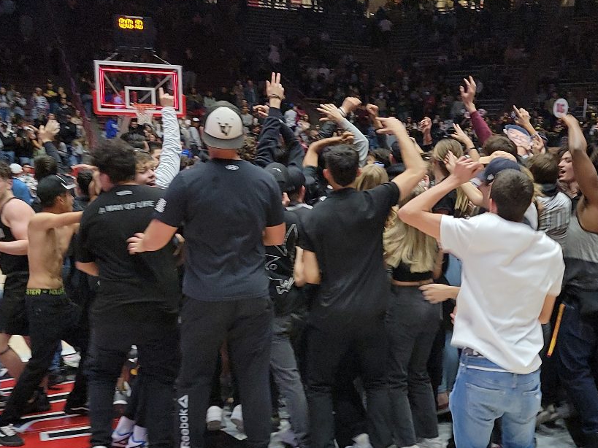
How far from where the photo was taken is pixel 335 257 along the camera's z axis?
3.76 metres

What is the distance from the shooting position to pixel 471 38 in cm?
2481

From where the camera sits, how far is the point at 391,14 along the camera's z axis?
27.4m

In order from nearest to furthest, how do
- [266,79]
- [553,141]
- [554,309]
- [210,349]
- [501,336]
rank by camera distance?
1. [501,336]
2. [210,349]
3. [554,309]
4. [553,141]
5. [266,79]

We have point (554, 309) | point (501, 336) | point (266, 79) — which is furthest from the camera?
point (266, 79)

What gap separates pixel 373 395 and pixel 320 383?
0.32 metres

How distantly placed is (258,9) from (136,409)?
22.7 m

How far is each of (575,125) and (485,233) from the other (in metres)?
1.23

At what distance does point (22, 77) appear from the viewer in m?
19.9

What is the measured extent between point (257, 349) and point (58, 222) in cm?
163

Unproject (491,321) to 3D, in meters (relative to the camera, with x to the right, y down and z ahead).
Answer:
(0.75, 0.38, 2.81)

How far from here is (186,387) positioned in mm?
3701

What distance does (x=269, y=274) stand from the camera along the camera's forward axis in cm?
447

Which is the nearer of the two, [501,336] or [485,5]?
[501,336]

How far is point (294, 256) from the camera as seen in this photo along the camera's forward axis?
4.50 metres

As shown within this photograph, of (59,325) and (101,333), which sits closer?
(101,333)

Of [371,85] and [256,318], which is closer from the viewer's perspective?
[256,318]

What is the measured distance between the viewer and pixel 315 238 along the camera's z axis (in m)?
3.79

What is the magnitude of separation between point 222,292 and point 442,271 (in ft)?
5.91

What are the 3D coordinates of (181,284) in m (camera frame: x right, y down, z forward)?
(-0.71, 0.37, 4.51)

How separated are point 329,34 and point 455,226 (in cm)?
2392

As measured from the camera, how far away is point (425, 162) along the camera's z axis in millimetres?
4292

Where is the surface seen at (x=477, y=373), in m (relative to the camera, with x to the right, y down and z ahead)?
(0.70, 0.58, 2.81)
